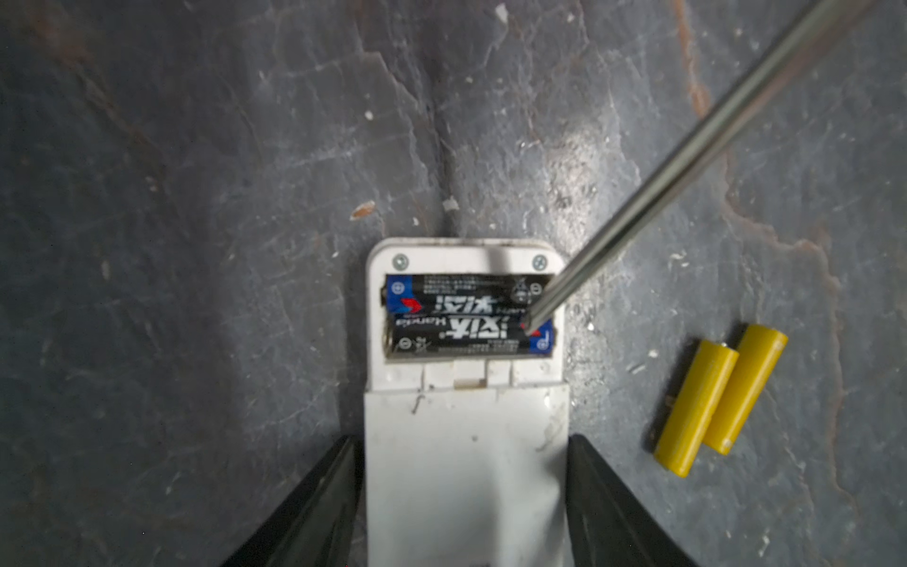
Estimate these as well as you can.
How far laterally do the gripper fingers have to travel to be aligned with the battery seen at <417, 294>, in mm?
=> 10 to the left
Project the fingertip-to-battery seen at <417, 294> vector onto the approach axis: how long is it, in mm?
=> 10
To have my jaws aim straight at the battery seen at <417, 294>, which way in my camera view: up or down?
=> up
